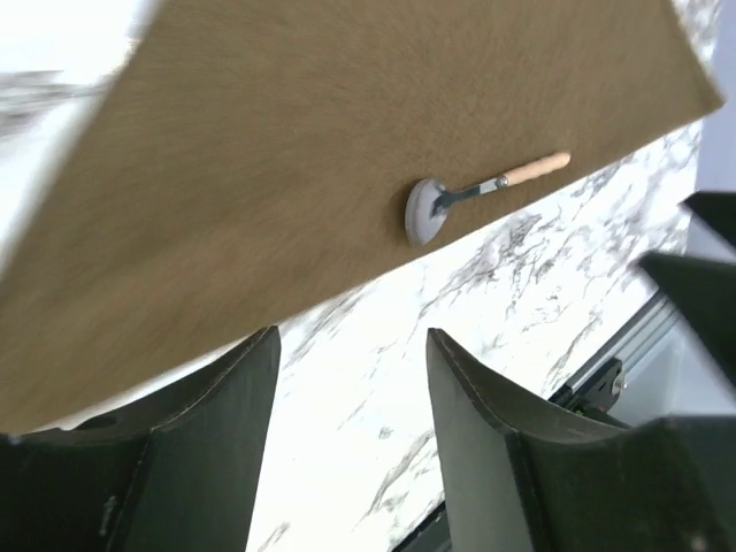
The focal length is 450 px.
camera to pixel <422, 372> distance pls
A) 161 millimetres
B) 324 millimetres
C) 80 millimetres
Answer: B)
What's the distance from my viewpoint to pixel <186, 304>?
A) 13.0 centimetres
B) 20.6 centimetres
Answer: B)
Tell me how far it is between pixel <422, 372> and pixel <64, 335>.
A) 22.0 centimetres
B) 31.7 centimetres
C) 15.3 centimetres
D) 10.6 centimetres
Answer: A)
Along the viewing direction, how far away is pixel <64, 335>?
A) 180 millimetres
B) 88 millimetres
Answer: A)
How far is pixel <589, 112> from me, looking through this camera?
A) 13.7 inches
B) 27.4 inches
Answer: A)
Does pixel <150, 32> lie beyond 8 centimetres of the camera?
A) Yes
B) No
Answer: A)
